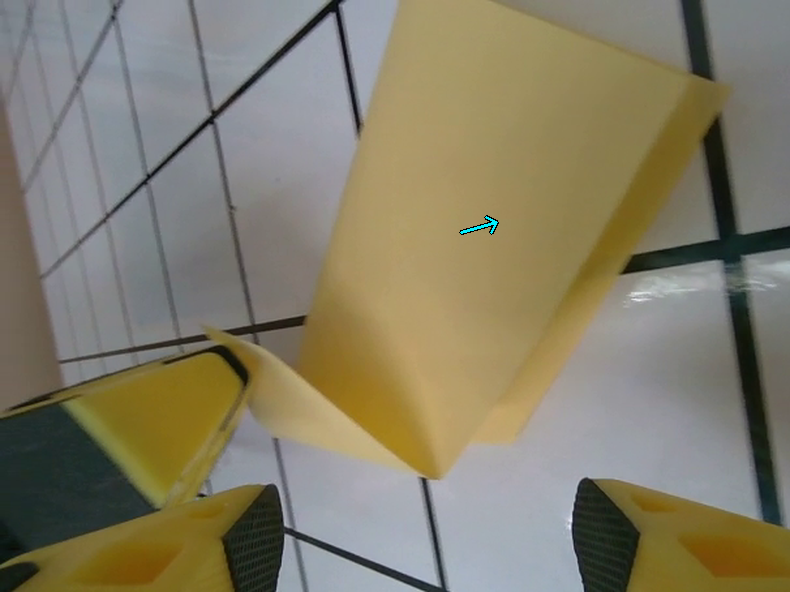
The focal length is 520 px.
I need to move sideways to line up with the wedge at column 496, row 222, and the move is 0.018 metres right.
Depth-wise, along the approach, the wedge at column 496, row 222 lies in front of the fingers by 0.061 metres.
